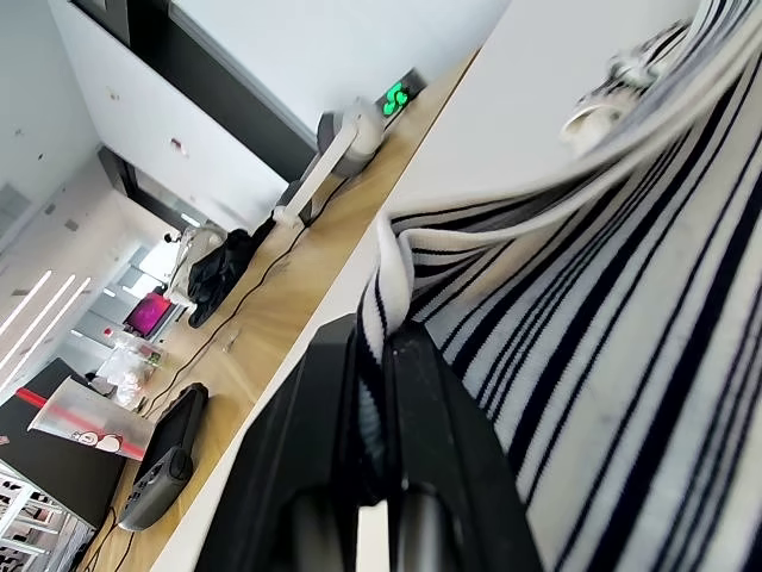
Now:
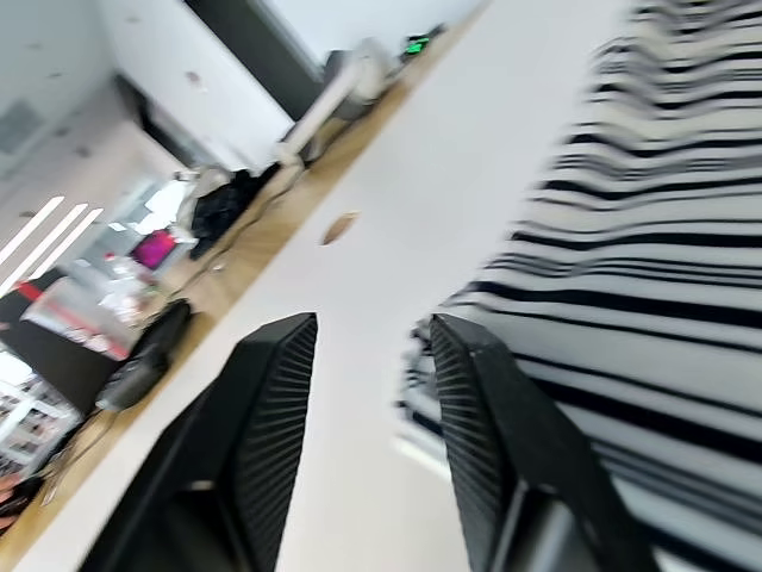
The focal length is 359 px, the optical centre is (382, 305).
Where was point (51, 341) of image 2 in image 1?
[57, 446]
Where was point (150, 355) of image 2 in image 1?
[170, 463]
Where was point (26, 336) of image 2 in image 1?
[30, 445]
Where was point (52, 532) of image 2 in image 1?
out of view
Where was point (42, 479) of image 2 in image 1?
out of view
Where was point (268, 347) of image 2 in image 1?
on the gripper
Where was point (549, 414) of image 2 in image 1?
on the gripper
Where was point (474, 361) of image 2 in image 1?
on the gripper
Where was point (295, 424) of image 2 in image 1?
on the gripper
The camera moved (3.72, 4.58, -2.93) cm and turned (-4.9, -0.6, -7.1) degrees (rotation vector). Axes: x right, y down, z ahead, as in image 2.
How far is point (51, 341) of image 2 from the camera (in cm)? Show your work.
In image 1: (57, 446)
Lens distortion: small
Corrected for the turn = (57, 446) rotated by (4.9, 0.6, 7.1) degrees = (59, 371)
Shift in y = 371 - 341 = 30 px
Pixels from centre = 371 - 305 = 66 px
Depth = (focal length × move down - pixels from centre × move ahead) / shift = (359 × 4.58 - 66 × (-2.93)) / 30 = (1644.22 - (-193.38)) / 30 = 1837.6 / 30 = 61.3 cm
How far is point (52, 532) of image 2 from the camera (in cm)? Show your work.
In image 1: out of view, so can't triangulate
Estimated depth ≈ 35.7 cm
